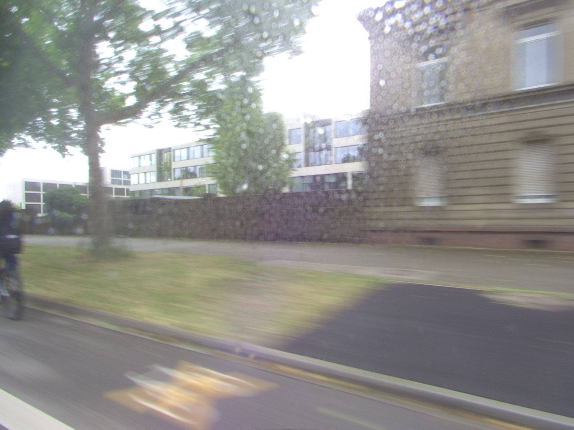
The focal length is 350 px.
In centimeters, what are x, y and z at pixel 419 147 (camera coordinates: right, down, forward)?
(534, -259, 1414)

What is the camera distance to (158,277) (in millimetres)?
8198

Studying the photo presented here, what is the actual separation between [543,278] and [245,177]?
2725 centimetres

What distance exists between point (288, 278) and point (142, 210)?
21129 mm

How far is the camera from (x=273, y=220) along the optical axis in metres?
18.0

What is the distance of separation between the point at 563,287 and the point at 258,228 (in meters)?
13.8

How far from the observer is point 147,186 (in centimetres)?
7875

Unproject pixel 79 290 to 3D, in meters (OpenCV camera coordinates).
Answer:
(-4.14, 1.45, 7.05)

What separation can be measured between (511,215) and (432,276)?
21.5 ft

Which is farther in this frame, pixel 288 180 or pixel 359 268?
pixel 288 180

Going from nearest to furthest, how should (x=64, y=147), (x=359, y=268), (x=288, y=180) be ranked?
(x=359, y=268) → (x=64, y=147) → (x=288, y=180)

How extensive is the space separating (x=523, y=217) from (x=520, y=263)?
11.7 feet

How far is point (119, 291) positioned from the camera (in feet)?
22.5

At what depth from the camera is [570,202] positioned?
11536mm

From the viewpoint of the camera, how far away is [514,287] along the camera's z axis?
22.5 feet

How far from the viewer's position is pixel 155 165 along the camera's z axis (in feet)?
254

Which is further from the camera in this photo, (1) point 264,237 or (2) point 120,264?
(1) point 264,237

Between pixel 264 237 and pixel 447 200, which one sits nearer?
pixel 447 200

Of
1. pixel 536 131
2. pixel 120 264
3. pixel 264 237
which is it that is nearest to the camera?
pixel 120 264

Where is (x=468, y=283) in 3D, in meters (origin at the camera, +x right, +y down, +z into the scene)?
(3.80, 1.38, 7.32)

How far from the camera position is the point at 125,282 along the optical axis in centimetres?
753

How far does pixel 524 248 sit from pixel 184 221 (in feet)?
57.6

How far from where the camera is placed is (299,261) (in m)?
10.8
